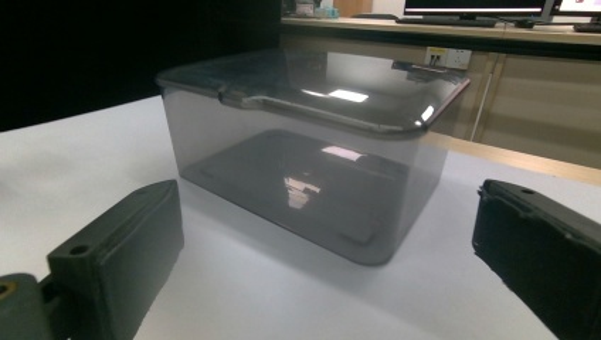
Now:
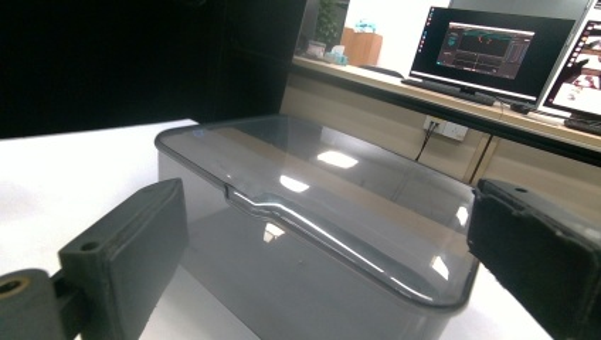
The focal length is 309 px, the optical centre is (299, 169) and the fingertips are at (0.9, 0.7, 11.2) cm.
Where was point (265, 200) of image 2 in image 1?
[254, 95]
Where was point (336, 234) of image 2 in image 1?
[317, 105]
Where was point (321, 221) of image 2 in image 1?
[304, 101]
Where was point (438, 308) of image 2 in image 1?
[410, 133]
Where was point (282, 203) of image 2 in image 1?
[269, 94]
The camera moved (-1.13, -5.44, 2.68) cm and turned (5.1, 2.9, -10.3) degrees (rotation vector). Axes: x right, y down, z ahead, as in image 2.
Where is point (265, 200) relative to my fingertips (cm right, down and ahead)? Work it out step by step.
Same point in image 1: (254, 95)
Lens distortion: small
With the camera's turn undone = (254, 95) rotated by (-5.1, -2.9, 10.3) degrees = (250, 115)
Parallax in y = 115 − 200 = -85 px
Pixels from centre = 115 − 169 = -54 px
Depth = (focal length × move down − pixels from centre × move ahead) / parallax = (309 × (-5.44) − (-54) × 2.68) / (-85) = (-1680.96 − (-144.72)) / (-85) = -1536.24 / (-85) = 18.1 cm
Right of the camera = (x − centre x) × depth / focal length = (265 − 299) × 18.1 / 309 = -2.0 cm
Down from the camera = (y − centre y) × depth / focal length = (200 − 169) × 18.1 / 309 = 1.8 cm
From the fingertips = (right, down, depth) − fingertips = (-2.0, 1.8, 18.1) − (0.9, 0.7, 11.2) = (-2.9, 1.1, 6.9) cm
Between the fingers? no
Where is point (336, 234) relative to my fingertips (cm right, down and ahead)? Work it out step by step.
Same point in image 1: (317, 105)
Lens distortion: small
With the camera's turn undone = (317, 105) rotated by (-5.1, -2.9, 10.3) degrees = (310, 136)
Parallax in y = 136 − 234 = -98 px
Pixels from centre = 136 − 169 = -33 px
Depth = (focal length × move down − pixels from centre × move ahead) / parallax = (309 × (-5.44) − (-33) × 2.68) / (-98) = (-1680.96 − (-88.44)) / (-98) = -1592.52 / (-98) = 16.3 cm
Right of the camera = (x − centre x) × depth / focal length = (336 − 299) × 16.3 / 309 = 2.0 cm
Down from the camera = (y − centre y) × depth / focal length = (234 − 169) × 16.3 / 309 = 3.4 cm
From the fingertips = (right, down, depth) − fingertips = (2.0, 3.4, 16.3) − (0.9, 0.7, 11.2) = (1.1, 2.7, 5.1) cm
Between the fingers? no
